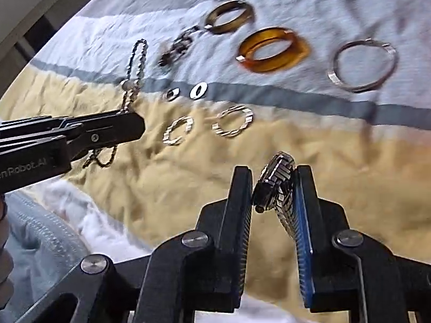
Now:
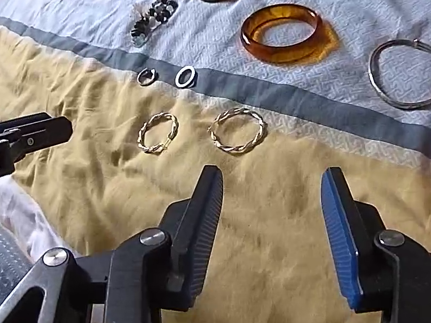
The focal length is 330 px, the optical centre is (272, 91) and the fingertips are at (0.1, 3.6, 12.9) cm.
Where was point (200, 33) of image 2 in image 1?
[209, 58]
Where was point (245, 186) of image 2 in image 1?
[236, 158]
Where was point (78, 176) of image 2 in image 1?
[121, 168]
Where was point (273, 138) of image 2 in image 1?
[257, 123]
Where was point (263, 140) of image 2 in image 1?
[250, 125]
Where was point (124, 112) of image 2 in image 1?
[154, 121]
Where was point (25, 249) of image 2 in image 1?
[77, 230]
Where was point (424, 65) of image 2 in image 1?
[375, 57]
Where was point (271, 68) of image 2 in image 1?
[258, 76]
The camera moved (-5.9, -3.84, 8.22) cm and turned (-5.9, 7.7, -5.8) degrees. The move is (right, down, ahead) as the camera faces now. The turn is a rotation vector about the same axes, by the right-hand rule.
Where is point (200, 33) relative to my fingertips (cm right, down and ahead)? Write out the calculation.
Same point in image 1: (209, 58)
Lens distortion: small
Corrected for the turn = (209, 58) rotated by (5.9, -7.7, 5.8) degrees = (166, 12)
Shift in x = 166 - 200 = -34 px
Pixels from centre = 166 - 272 = -106 px
Depth = (focal length * move right - pixels from centre * move ahead) / shift = (330 * (-5.9) - (-106) * 8.22) / (-34) = (-1947 - (-871.32)) / (-34) = -1075.68 / (-34) = 31.6 cm
Right of the camera ~ -7.1 cm
Down from the camera ~ -5.8 cm
Offset = (right, down, depth) - fingertips = (-7.1, -5.8, 31.6) - (0.1, 3.6, 12.9) = (-7.2, -9.4, 18.7) cm
Between the fingers? no
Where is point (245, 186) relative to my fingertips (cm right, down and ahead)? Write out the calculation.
Same point in image 1: (236, 158)
Lens distortion: small
Corrected for the turn = (236, 158) rotated by (5.9, -7.7, 5.8) degrees = (186, 118)
Shift in y = 118 - 186 = -68 px
Pixels from centre = 118 - 91 = 27 px
Depth = (focal length * move down - pixels from centre * move ahead) / shift = (330 * (-3.84) - 27 * 8.22) / (-68) = (-1267.2 - 221.94) / (-68) = -1489.14 / (-68) = 21.9 cm
Right of the camera ~ -1.8 cm
Down from the camera ~ 6.5 cm
Offset = (right, down, depth) - fingertips = (-1.8, 6.5, 21.9) - (0.1, 3.6, 12.9) = (-1.9, 2.9, 9.0) cm
Between the fingers? no
